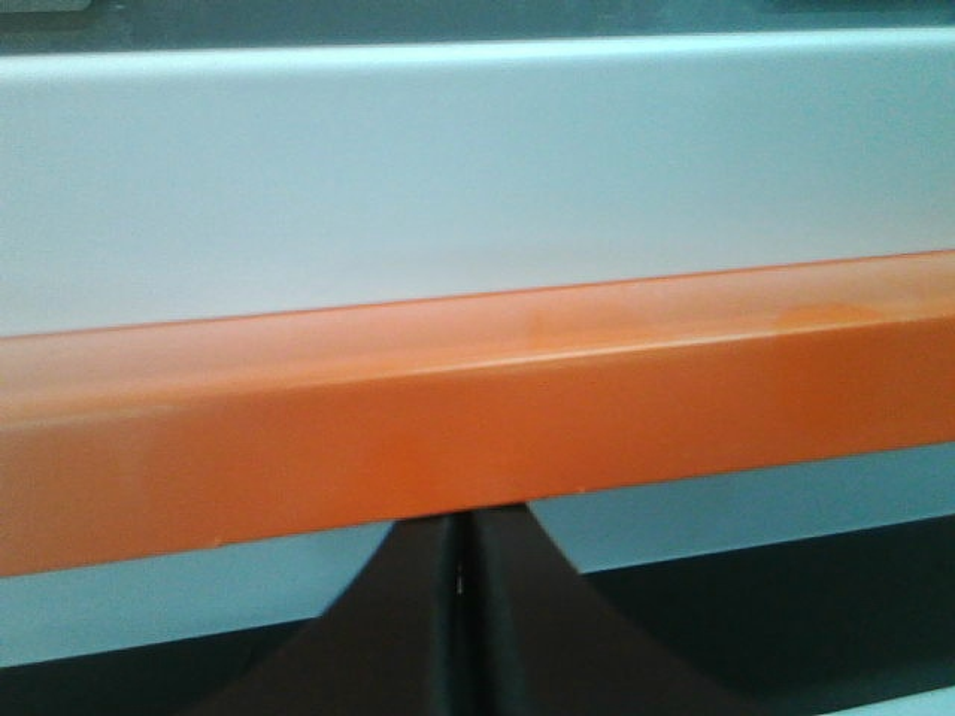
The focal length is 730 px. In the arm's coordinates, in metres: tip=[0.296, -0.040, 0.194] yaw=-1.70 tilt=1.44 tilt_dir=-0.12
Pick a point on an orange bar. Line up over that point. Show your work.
Orange bar: at (448, 433)
Spot straight below the gripper: (462, 509)
Offset right in the image ~ -0.002 m
Offset up in the image ~ -0.014 m (as if seen from straight overhead; perspective puts the point's pixel above the landing spot)
Image right, in the arm's axes = (cos(yaw), sin(yaw)) = (cos(-1.70), sin(-1.70)) = (-0.129, -0.992)
Image up, in the arm's axes = (-sin(yaw), cos(yaw)) = (0.992, -0.129)
Move = offset right * image right + offset up * image up = -0.002 * (-0.129, -0.992) + (-0.014) * (0.992, -0.129) = (-0.014, 0.004) m
Target = tip + move = (0.296, -0.040) + (-0.014, 0.004) = (0.282, -0.036) m
Distance to move = sqrt((-0.014)**2 + 0.004**2) = 0.015 m
Already lined up (within 0.02 m)? 0.015 < 0.02, so yes
